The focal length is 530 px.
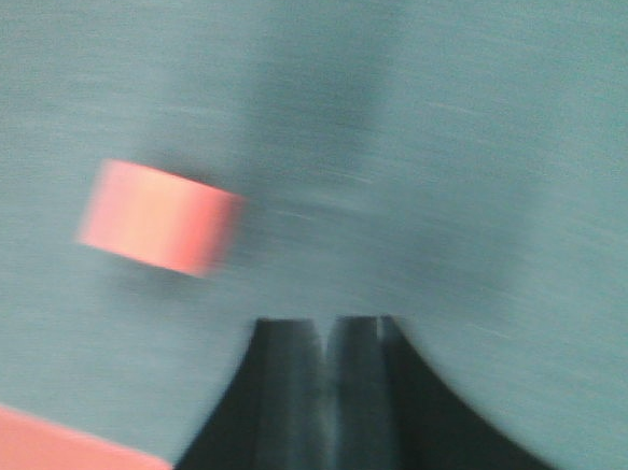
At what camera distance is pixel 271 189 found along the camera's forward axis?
9.10 inches

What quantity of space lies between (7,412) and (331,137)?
184 millimetres

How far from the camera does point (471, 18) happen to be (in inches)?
8.93

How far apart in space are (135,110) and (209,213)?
6.6 centimetres

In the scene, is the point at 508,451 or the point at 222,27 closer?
the point at 508,451

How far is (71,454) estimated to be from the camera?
0.235 m

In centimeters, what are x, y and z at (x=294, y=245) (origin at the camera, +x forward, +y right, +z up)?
(23.1, -0.8, -0.5)

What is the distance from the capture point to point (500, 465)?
0.244ft

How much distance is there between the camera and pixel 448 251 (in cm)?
22.7

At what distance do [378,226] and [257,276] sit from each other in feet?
0.185

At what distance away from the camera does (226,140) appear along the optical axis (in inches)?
9.16

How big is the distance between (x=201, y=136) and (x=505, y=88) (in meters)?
0.133

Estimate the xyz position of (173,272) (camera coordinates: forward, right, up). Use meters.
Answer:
(0.233, -0.061, -0.016)

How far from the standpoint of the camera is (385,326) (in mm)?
119

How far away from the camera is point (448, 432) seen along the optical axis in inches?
3.49

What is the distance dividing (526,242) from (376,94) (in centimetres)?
9.0

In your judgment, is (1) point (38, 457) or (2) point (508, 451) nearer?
(2) point (508, 451)

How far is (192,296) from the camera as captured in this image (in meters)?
0.233

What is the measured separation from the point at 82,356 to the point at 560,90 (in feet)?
0.771

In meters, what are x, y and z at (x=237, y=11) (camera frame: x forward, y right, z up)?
(0.232, -0.034, 0.099)

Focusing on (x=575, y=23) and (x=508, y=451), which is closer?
(x=508, y=451)
